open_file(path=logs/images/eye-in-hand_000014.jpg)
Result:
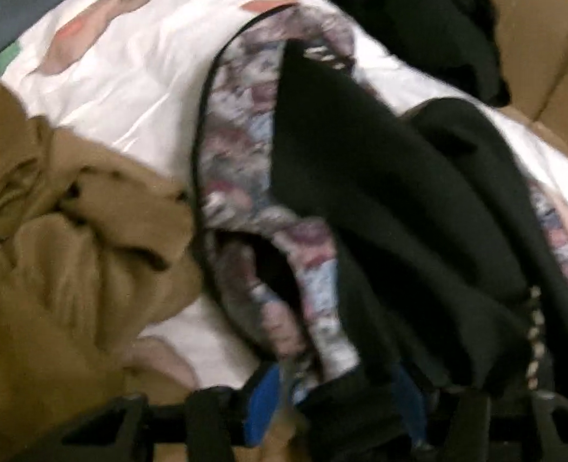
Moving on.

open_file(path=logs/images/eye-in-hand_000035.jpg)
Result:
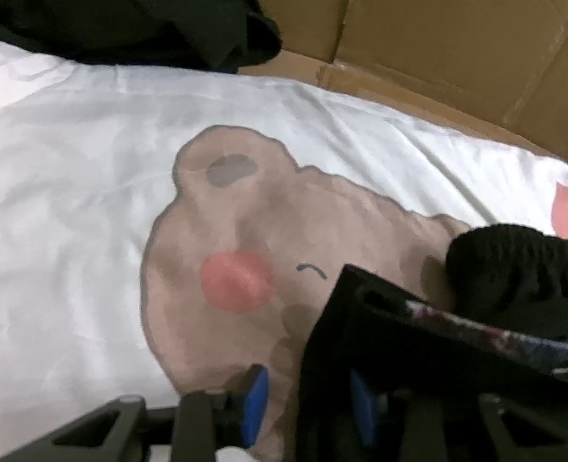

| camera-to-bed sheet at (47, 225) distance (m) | 0.179 |
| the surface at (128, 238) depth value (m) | 0.184 |
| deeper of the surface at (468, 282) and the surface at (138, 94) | surface at (138, 94) |
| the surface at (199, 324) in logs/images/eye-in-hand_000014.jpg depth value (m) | 0.220 |
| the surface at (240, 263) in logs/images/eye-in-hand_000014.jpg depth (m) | 0.214 |
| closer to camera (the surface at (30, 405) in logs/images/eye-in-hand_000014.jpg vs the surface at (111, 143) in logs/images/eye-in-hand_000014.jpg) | surface at (30, 405) in logs/images/eye-in-hand_000014.jpg |
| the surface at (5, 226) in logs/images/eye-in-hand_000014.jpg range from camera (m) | 0.196 |
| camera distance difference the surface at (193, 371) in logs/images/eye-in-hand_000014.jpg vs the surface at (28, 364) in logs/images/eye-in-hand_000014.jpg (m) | 0.079 |
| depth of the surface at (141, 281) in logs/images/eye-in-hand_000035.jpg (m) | 0.171 |
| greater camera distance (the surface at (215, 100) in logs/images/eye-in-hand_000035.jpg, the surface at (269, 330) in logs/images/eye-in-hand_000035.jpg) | surface at (215, 100) in logs/images/eye-in-hand_000035.jpg |
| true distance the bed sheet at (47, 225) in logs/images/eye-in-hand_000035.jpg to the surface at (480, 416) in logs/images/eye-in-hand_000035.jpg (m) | 0.205 |
